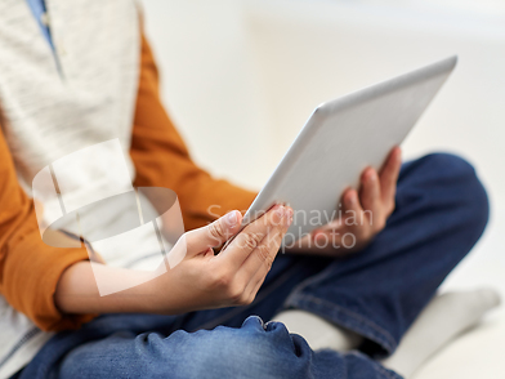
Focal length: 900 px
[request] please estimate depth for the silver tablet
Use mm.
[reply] Close to 834 mm.
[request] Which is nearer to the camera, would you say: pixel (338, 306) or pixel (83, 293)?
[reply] The nearer one is pixel (83, 293).
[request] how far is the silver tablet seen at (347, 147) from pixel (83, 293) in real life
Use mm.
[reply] ~285 mm
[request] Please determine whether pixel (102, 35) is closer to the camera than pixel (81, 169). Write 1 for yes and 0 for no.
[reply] 0
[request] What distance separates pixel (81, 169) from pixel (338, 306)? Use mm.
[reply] Roughly 327 mm in a straight line.
